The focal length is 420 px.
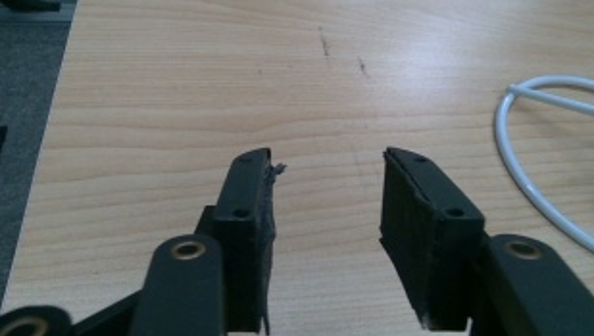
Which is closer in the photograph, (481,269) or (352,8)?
(481,269)

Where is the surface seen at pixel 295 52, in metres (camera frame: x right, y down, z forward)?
(-0.001, -0.070, 0.252)

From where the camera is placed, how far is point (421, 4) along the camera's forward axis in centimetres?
30.7

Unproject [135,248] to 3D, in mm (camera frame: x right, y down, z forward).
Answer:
(-64, 32, 165)

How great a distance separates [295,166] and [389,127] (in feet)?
0.197

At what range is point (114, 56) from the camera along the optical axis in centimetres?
22.6

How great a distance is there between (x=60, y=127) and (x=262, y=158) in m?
0.140

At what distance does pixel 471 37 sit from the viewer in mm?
292

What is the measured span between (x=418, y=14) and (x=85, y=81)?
22.4cm

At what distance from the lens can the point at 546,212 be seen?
205mm

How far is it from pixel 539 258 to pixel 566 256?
15.4 cm

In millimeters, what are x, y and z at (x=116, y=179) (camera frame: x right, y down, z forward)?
(-80, 5, 182)

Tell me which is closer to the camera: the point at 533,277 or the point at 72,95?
the point at 533,277

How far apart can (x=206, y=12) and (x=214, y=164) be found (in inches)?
4.73

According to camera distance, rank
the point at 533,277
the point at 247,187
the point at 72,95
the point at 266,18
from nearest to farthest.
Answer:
the point at 533,277 → the point at 247,187 → the point at 72,95 → the point at 266,18

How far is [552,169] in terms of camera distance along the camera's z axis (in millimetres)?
227

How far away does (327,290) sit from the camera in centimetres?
16.8

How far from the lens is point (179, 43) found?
0.241m

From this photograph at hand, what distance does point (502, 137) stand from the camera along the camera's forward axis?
22.9 cm

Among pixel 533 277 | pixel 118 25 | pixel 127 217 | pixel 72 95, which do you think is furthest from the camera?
pixel 118 25

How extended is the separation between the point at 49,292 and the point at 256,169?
0.109 metres

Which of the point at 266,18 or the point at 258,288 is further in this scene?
the point at 266,18

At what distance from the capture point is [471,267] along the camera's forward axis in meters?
0.076
